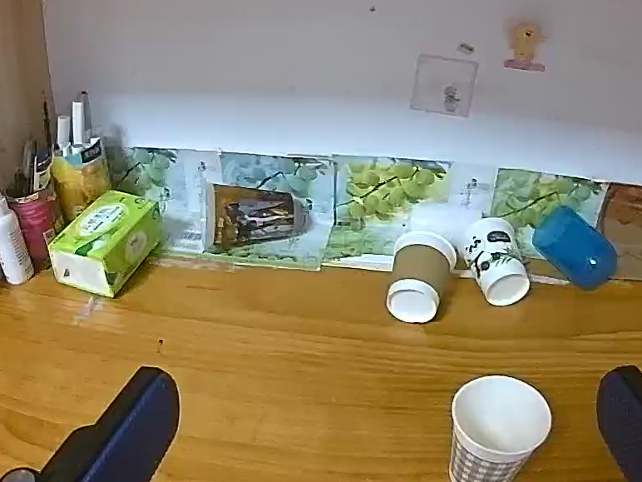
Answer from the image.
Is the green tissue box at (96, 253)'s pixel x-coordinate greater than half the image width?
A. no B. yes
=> A
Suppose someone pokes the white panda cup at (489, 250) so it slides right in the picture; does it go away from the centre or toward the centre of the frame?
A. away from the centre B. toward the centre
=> A
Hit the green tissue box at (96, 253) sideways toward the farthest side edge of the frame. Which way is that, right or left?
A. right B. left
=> A
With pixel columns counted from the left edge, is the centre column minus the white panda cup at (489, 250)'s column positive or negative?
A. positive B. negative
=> B
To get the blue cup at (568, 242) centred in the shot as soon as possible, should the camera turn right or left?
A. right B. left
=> A
